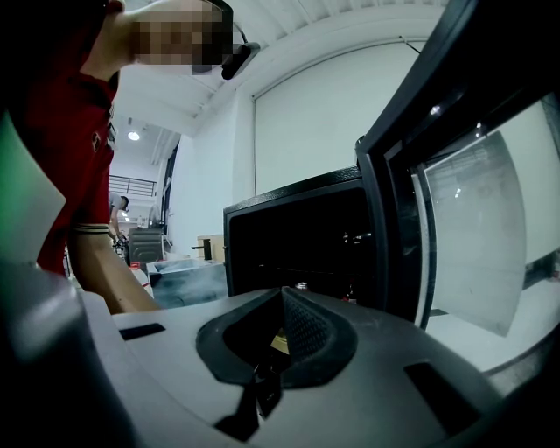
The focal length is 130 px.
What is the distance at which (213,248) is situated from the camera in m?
1.05

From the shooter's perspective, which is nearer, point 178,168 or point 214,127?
point 214,127

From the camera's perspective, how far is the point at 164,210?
3.84 m

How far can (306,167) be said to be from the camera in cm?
89.6

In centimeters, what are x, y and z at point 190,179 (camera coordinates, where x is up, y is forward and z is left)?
(61.2, 163.2, 130.9)

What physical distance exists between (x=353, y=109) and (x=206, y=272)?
1.48 m

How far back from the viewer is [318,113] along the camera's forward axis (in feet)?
2.77

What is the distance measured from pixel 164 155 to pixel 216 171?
5.87 metres

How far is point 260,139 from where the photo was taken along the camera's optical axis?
45.91 inches

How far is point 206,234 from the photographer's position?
48.22 inches

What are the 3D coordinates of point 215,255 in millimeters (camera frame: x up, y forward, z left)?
(-283, 1027, 553)

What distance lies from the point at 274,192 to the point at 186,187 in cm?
205.1

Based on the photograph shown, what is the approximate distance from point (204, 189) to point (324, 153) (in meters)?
1.24

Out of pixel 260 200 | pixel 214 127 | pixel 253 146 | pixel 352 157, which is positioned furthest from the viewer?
pixel 214 127

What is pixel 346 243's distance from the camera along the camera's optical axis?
0.22 meters

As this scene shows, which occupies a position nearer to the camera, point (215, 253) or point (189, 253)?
point (215, 253)

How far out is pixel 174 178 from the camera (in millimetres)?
2255

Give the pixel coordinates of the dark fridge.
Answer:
[297, 237]
